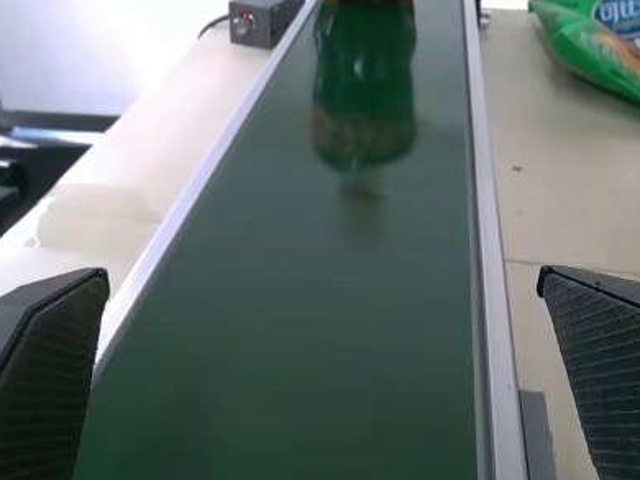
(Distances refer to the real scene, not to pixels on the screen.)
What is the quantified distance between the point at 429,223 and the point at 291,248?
0.040 m

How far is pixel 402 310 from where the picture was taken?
158mm

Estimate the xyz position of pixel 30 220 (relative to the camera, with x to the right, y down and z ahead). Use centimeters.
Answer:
(-16.0, -1.1, 34.5)

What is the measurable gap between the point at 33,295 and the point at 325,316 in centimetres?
8.7

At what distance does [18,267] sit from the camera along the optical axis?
0.309m

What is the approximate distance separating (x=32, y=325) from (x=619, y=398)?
7.2cm

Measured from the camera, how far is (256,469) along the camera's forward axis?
122 mm

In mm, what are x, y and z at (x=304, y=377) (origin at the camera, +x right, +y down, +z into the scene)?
(-4, 30, 141)

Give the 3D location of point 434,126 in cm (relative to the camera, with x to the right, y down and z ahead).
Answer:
(4.1, -4.2, 24.0)

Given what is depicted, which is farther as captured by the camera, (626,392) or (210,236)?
(210,236)

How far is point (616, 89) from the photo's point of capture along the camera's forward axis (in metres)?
0.431

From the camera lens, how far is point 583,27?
1.439 ft

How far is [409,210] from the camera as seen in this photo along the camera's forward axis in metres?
0.194

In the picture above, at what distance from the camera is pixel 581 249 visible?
31.6 centimetres

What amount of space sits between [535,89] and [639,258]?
0.193 metres

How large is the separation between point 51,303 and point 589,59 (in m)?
0.425

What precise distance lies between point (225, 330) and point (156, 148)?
0.274 metres

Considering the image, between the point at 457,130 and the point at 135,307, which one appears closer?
the point at 135,307

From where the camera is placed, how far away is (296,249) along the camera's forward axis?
0.179m

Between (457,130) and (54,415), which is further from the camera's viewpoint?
(457,130)

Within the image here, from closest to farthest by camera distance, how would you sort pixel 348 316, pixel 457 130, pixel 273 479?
pixel 273 479 → pixel 348 316 → pixel 457 130

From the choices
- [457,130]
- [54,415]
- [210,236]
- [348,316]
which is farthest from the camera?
[457,130]

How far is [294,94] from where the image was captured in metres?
0.265
